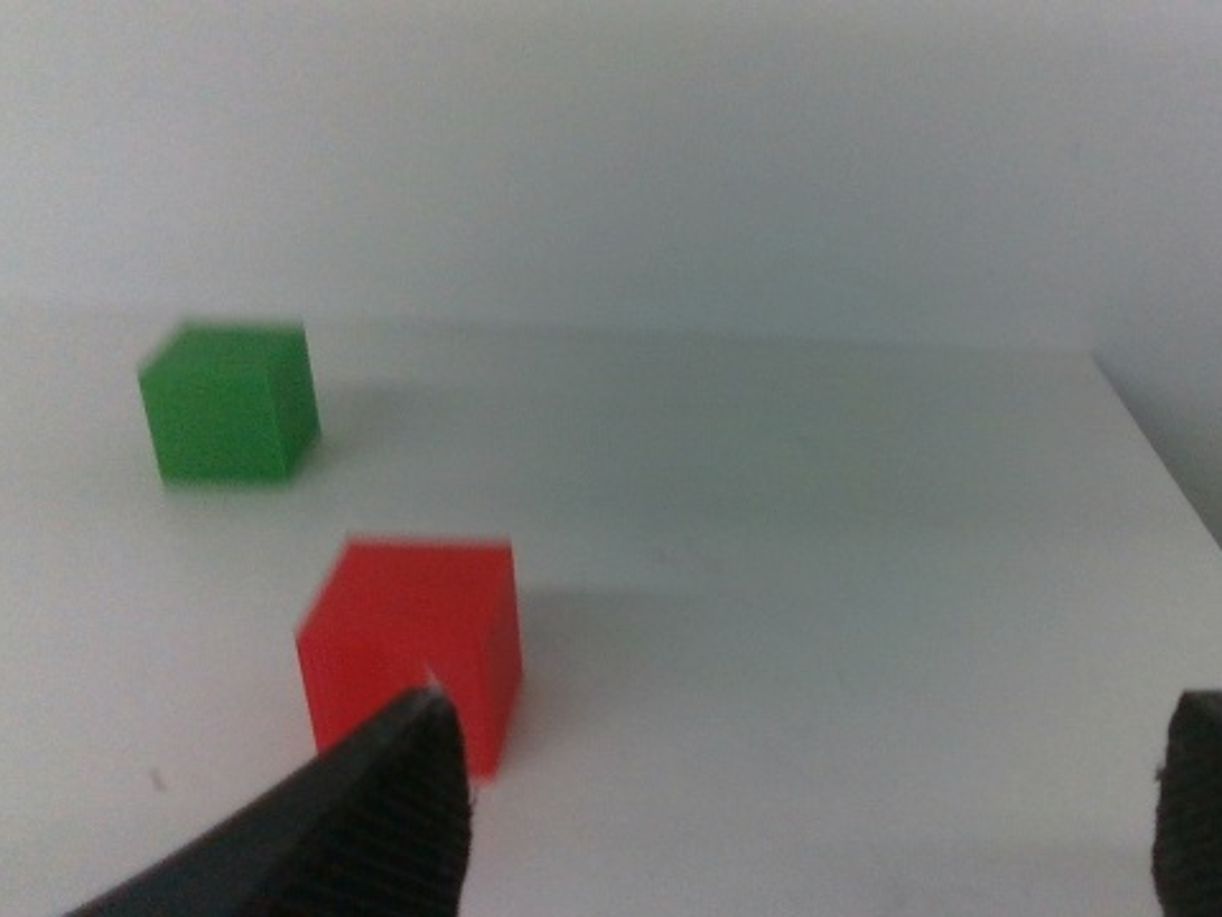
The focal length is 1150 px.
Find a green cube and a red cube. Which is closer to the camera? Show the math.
Green cube: at (230, 398), depth ≈ 46.7 cm
Red cube: at (411, 625), depth ≈ 31.7 cm
Comparison: 31.7 < 46.7
Answer: red cube
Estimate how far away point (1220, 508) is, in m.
0.712
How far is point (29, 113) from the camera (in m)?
0.587
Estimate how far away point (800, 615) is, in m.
0.422
